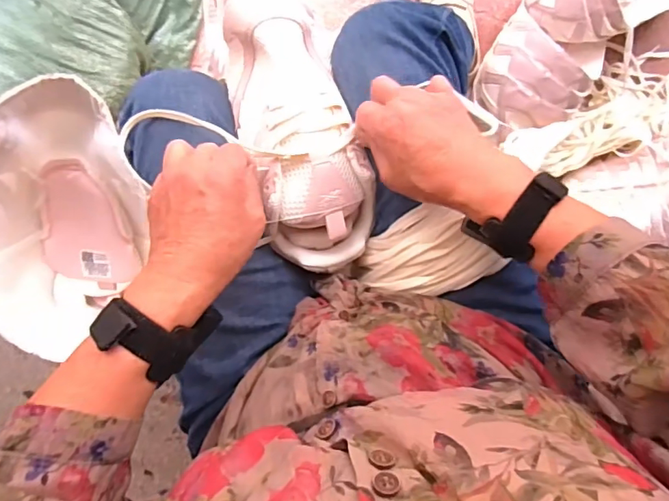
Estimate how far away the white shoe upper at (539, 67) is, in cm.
74.0
